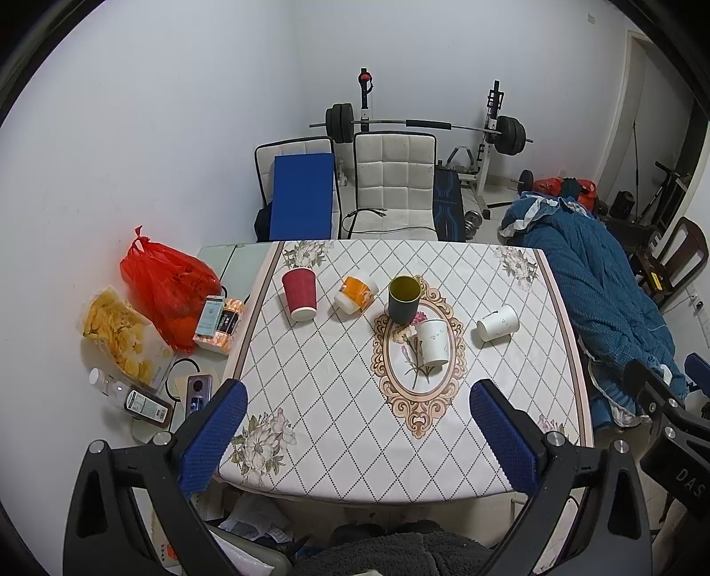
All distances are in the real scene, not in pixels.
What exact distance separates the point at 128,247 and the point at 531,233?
1990mm

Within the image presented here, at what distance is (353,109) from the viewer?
1.778 m

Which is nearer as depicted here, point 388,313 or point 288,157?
point 388,313

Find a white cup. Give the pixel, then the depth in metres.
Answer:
[431, 342], 0.533 metres

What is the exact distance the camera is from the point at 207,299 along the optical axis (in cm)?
62.1

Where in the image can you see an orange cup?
[353, 294]

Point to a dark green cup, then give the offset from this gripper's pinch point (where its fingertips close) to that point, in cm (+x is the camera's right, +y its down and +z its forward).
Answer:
[404, 299], offset (10.4, -3.5, 45.8)

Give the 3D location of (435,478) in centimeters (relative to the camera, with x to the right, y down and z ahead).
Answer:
(15.0, 33.7, 41.9)

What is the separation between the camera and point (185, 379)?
0.570 m

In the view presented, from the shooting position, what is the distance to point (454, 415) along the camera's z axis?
490 millimetres

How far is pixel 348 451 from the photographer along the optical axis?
46.7 cm

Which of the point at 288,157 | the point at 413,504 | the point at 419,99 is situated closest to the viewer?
the point at 413,504

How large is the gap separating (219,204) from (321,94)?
1452 mm

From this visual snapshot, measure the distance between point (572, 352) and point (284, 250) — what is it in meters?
0.865

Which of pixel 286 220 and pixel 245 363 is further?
pixel 286 220

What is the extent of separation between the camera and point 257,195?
1.254 metres

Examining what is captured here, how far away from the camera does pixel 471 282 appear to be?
680 millimetres

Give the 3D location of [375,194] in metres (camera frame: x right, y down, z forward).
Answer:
(0.099, -0.529, 1.311)

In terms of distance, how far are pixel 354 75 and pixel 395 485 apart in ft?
7.606

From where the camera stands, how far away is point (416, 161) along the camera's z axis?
1167mm

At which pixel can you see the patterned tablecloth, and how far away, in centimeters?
[337, 398], 53.4 centimeters

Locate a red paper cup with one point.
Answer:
(301,294)

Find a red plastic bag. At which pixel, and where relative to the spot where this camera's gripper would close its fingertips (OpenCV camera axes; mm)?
(171,288), offset (-453, -61, 429)
